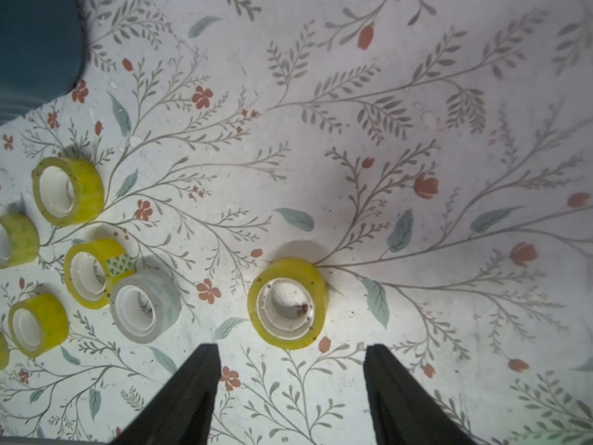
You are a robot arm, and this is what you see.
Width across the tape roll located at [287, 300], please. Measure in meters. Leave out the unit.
0.05

